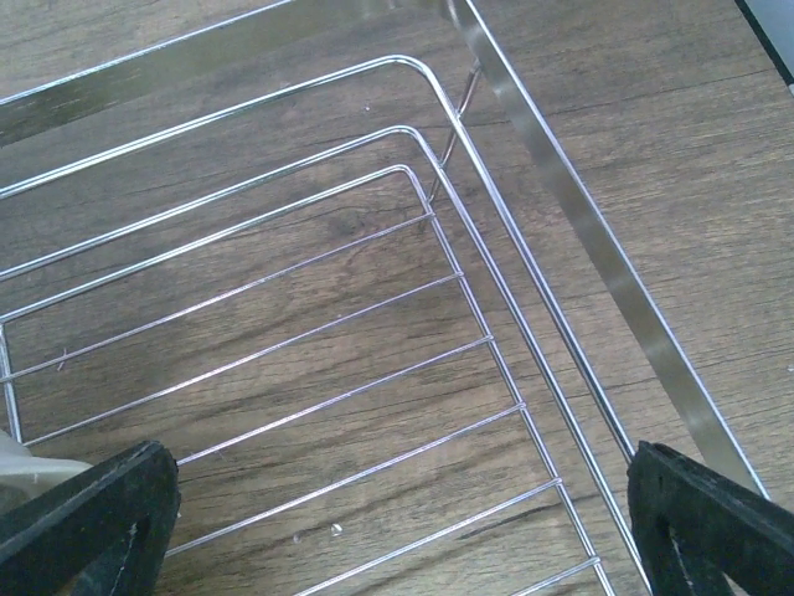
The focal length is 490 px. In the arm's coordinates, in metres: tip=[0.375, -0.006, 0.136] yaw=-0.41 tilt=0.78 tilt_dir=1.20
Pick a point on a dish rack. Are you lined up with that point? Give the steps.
Dish rack: at (376, 198)
Where the gripper would land, going straight down: (412, 470)
Gap right in the image ≈ -0.018 m
Gap up in the image ≈ 0.131 m
Image right, in the arm's axes = (cos(yaw), sin(yaw)) = (cos(-0.41), sin(-0.41)) = (0.917, -0.399)
Image up, in the arm's axes = (-sin(yaw), cos(yaw)) = (0.399, 0.917)
Move = gap right * image right + gap up * image up = -0.018 * (0.917, -0.399) + 0.131 * (0.399, 0.917) = (0.036, 0.127) m
New position = tip + move = (0.375, -0.006) + (0.036, 0.127) = (0.411, 0.121) m
Distance to move = sqrt(0.036^2 + 0.127^2) = 0.132 m
Lined up (within 0.02 m)? 0.132 >= 0.02, so no
